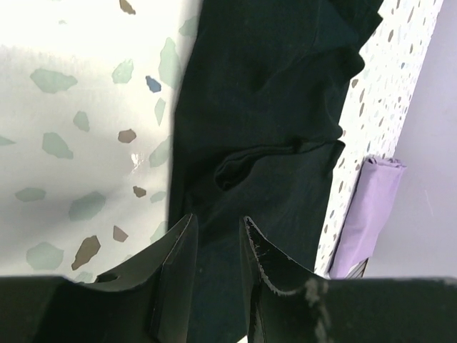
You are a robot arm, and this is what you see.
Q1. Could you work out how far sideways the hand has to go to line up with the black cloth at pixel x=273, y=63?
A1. Roughly 3.7 cm right.

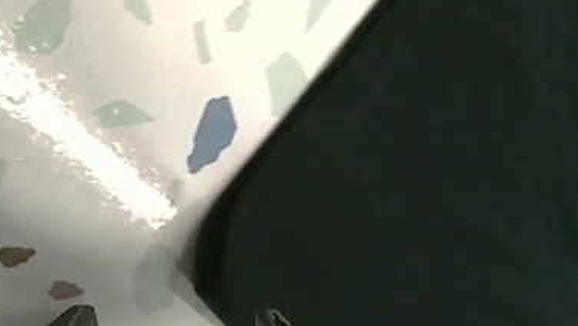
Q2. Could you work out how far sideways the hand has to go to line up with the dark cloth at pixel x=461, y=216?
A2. Roughly 10.8 cm right.

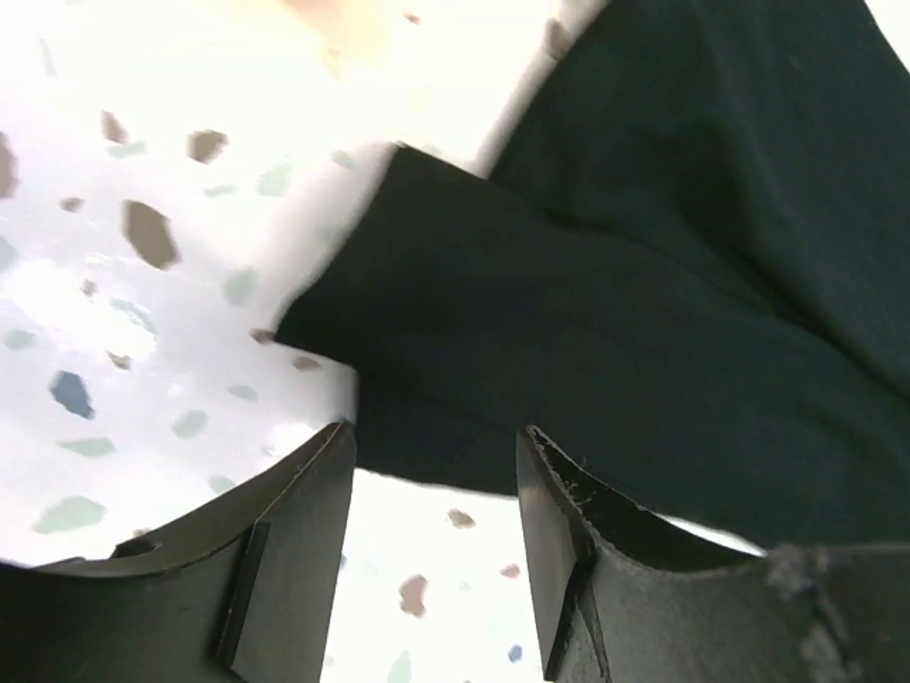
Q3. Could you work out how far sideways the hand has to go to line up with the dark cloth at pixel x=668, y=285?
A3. Roughly 9.6 cm right.

